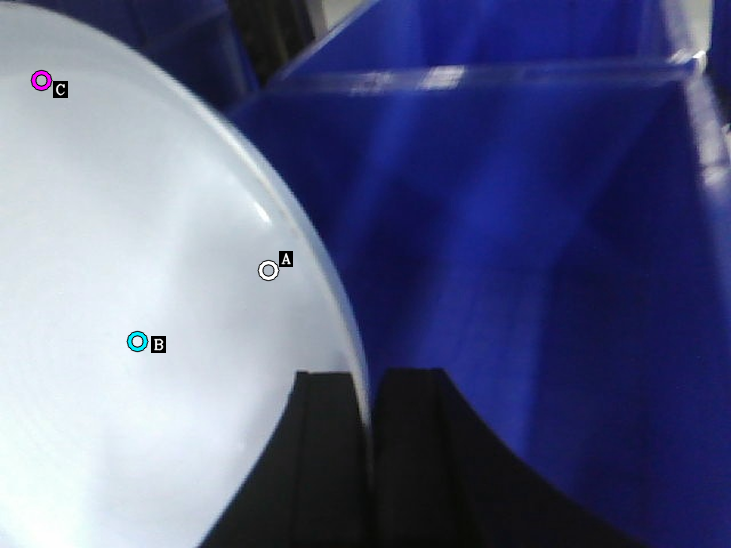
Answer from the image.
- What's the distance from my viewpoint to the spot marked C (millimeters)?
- 139 millimeters
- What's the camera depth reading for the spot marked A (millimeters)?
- 135 millimeters
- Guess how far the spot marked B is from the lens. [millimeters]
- 153 millimeters
